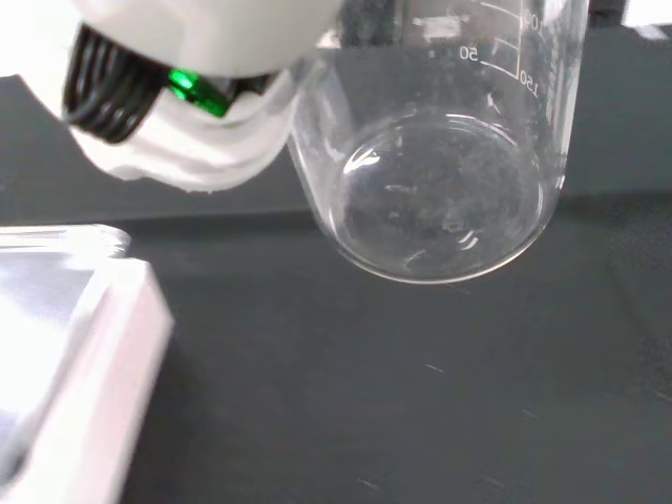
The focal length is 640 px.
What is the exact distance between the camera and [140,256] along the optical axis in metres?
0.44

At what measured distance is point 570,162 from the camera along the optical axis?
1.666ft
